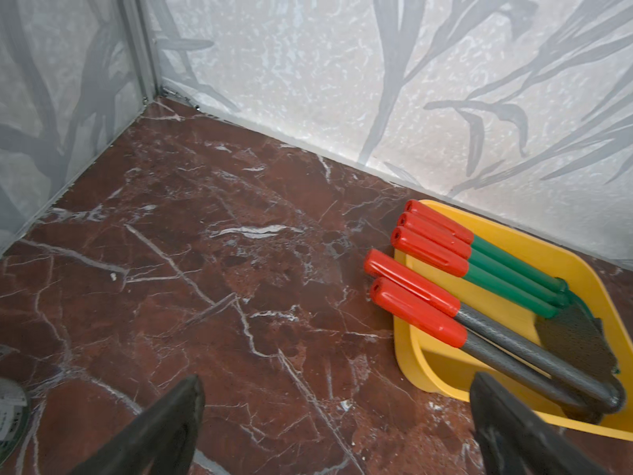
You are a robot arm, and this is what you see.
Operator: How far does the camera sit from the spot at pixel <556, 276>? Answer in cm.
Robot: 43.7 centimeters.
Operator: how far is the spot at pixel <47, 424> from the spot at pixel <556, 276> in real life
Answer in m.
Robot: 0.675 meters.
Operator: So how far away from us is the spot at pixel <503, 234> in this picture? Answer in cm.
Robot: 40.2 centimeters.
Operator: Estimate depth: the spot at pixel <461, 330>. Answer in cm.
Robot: 27.1 centimeters.
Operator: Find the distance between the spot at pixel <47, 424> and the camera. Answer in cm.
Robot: 23.3 centimeters.
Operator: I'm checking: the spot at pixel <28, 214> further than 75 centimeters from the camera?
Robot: Nope.
